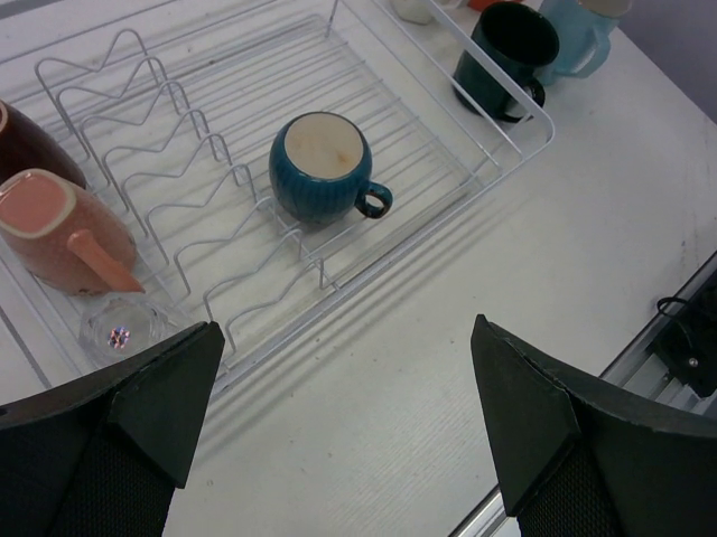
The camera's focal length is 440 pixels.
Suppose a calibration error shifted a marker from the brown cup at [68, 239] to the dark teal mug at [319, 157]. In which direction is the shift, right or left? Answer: Right.
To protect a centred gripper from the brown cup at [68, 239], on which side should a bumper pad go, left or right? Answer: Left.
